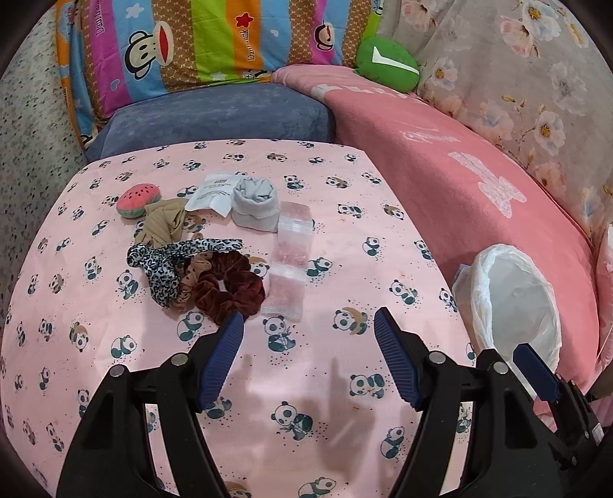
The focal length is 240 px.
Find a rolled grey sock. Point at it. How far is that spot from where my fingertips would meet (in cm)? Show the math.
Where the fingertips would meet: pixel (306, 310), depth ≈ 13.1 cm
Rolled grey sock: pixel (255, 205), depth ≈ 24.3 cm
Forward = object depth - fingertip depth = 24.3 - 13.1 = 11.2 cm
Right of the fingertips ≈ -5.5 cm
Down from the fingertips ≈ -8.1 cm
Straight-line distance = √(forward² + right² + down²) = √(11.2² + (-5.5)² + (-8.1)²) = 14.9 cm
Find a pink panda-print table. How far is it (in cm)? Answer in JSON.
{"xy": [345, 383], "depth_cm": 18.5}
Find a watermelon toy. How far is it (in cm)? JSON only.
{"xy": [138, 199], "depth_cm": 24.2}
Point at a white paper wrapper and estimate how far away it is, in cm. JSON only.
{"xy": [213, 194], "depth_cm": 26.1}
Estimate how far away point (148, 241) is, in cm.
19.8
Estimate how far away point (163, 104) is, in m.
0.56
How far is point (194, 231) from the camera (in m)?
0.27
